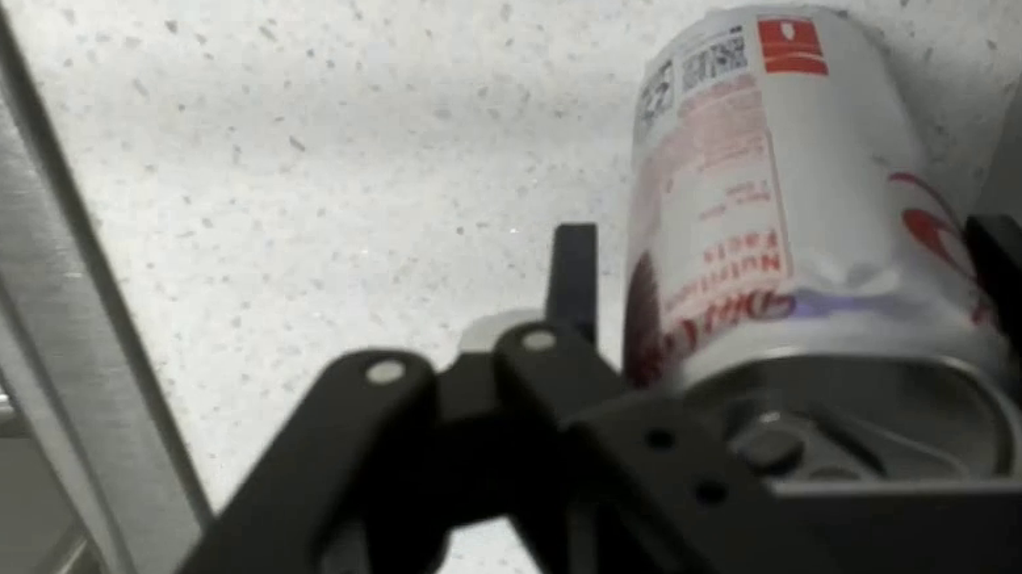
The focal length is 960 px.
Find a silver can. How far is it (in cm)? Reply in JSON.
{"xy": [812, 318], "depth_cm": 12.6}
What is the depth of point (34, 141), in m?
0.229
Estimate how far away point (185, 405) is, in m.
0.277
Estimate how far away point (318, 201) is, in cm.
23.6
